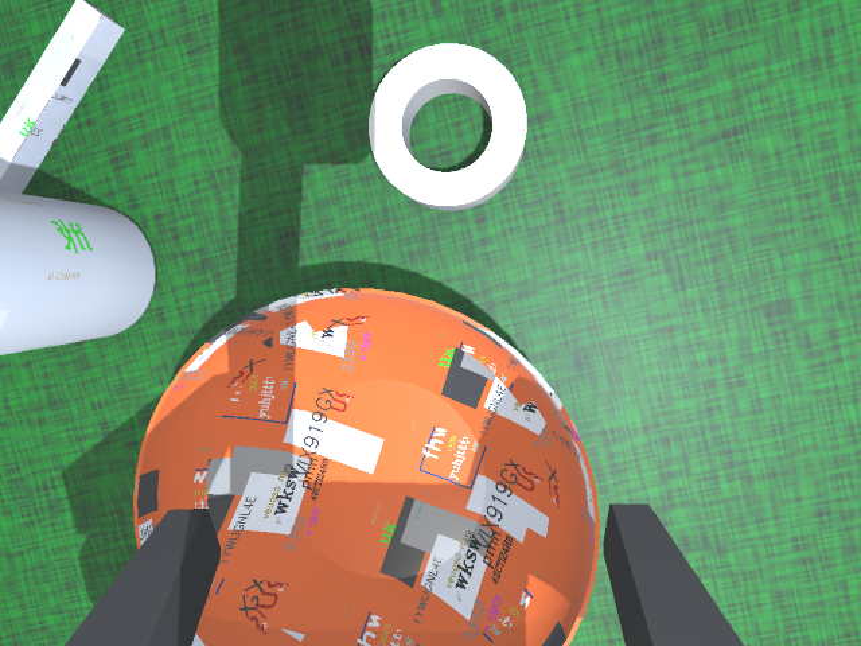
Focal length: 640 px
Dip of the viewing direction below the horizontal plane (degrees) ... 82
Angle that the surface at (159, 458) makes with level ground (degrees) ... 72
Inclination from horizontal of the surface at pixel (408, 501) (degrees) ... 0
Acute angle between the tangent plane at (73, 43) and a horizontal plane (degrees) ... 0
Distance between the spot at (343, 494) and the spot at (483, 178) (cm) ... 13.4
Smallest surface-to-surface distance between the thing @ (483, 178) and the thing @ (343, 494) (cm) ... 3.8
